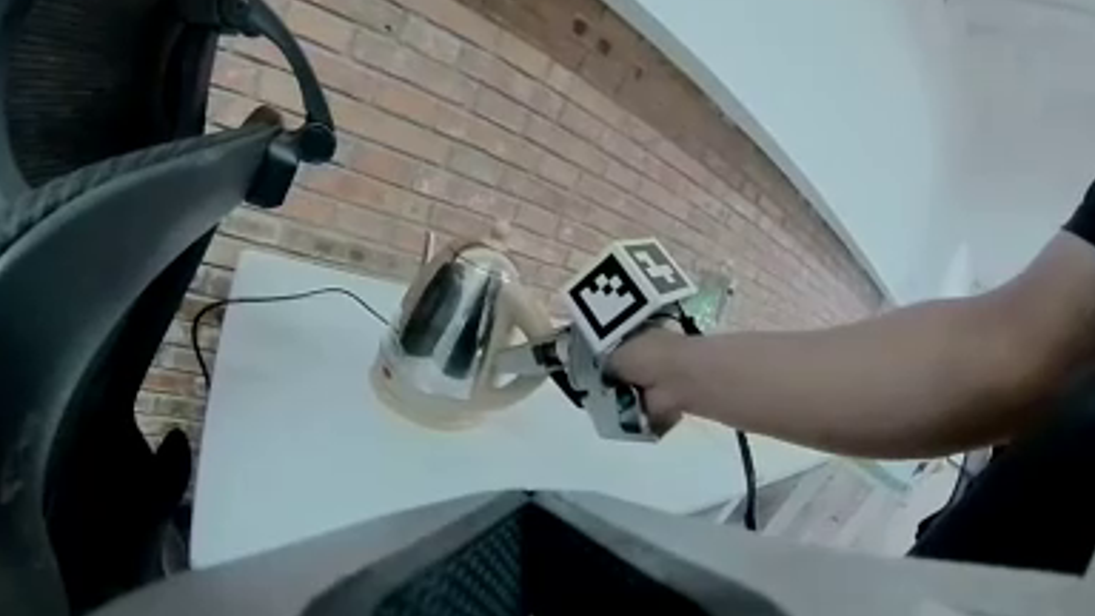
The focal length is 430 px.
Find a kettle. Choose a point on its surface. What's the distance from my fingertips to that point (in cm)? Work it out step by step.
Where the fingertips would meet: at (555, 470), depth ≈ 11.0 cm
Kettle: at (469, 312), depth ≈ 45.8 cm
Forward = object depth - fingertip depth = 45.8 - 11.0 = 34.8 cm
Right of the fingertips ≈ -6.9 cm
Down from the fingertips ≈ -1.0 cm
Distance = √(forward² + right² + down²) = √(34.8² + (-6.9)² + (-1.0)²) = 35.5 cm
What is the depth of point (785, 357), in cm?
29.2
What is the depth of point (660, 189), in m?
1.091
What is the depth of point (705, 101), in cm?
105.2
